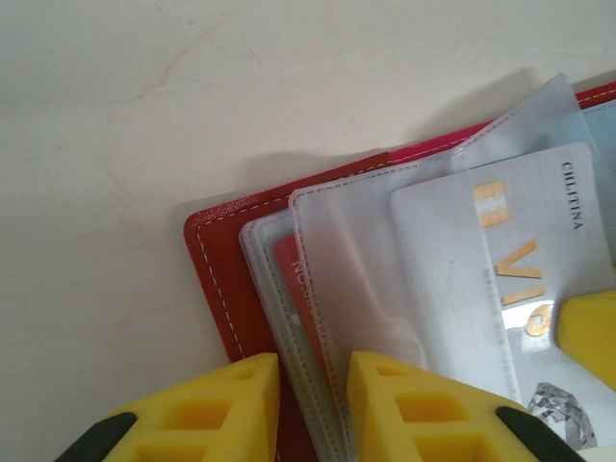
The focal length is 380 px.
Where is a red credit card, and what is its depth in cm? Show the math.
Position in the image: (285, 249)
Edges: (282, 238), (314, 353)
Size in the image = √((314 - 282)² + (353 - 238)²) = 119 px
Physical size ≈ 3.0 cm
Distance from the camera = focal length × physical size / size in the image = 380 × 3.0 / 119 = 9.6 cm
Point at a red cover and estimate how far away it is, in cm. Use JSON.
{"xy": [210, 230], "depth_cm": 9.3}
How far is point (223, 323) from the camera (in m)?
0.094
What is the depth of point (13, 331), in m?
0.087
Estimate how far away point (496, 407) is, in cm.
6.3
